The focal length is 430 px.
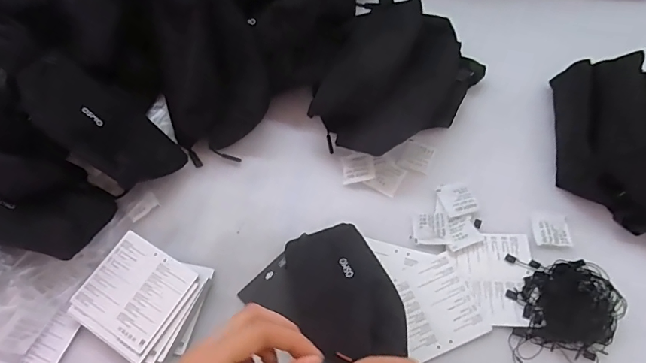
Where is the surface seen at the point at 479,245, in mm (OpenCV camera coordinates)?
(171, 70, 472)

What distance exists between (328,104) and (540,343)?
335 mm

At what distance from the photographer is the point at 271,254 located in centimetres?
47.6

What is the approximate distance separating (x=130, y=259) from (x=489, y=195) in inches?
15.81

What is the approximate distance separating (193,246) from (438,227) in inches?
10.82

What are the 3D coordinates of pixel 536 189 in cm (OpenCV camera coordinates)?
(24.6, 1.0, 49.8)

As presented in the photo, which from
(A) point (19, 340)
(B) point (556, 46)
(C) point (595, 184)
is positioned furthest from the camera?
(B) point (556, 46)

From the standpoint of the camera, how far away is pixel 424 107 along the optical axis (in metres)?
0.492

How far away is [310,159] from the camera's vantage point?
0.523 m

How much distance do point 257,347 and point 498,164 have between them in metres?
0.373

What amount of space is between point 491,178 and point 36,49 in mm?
536

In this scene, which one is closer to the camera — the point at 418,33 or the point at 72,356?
the point at 72,356

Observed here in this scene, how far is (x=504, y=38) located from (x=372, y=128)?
0.880 feet

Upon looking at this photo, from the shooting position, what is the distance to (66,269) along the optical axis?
456 millimetres

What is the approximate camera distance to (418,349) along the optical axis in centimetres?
42.1

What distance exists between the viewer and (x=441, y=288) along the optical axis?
1.476 feet

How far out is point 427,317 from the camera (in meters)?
0.435

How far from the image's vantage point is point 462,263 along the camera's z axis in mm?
462

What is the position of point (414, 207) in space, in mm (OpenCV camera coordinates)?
(105, 30, 493)

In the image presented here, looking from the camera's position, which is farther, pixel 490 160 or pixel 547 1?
pixel 547 1

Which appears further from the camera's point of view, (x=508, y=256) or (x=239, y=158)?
(x=239, y=158)

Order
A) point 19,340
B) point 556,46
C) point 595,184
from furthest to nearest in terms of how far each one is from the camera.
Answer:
point 556,46, point 595,184, point 19,340

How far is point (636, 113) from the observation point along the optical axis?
461 mm
